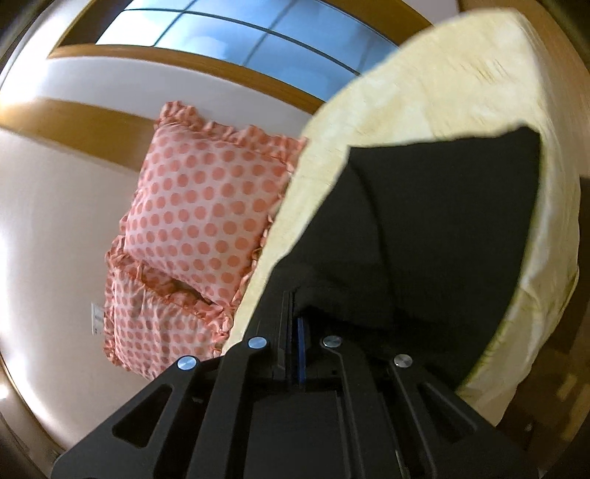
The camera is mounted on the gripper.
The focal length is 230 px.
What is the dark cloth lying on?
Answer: A bed with a light cover
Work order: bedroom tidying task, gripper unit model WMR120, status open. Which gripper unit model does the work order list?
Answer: The work order lists gripper unit model WMR120.
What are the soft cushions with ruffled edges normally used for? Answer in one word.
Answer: Sleeping
Are the camera and the pants at (424, 228) more than 6 cm apart?
Answer: yes
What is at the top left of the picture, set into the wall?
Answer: It is a window with a wooden frame and dark bars.
